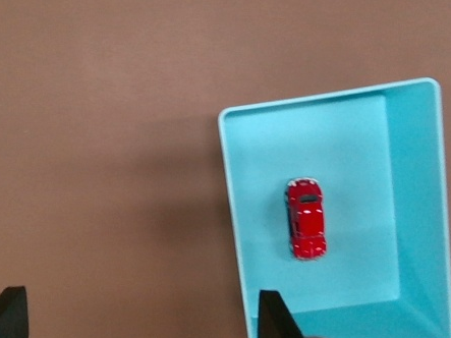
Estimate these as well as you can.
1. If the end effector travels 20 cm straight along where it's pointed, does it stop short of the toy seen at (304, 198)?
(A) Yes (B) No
(A)
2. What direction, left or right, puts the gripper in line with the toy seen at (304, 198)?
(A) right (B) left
(A)
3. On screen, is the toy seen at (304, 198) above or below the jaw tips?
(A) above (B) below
(A)
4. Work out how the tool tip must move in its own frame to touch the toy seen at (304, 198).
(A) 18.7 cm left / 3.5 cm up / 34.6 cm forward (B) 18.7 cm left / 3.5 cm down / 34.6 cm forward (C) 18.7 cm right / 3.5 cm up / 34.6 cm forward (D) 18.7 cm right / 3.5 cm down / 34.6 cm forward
(D)
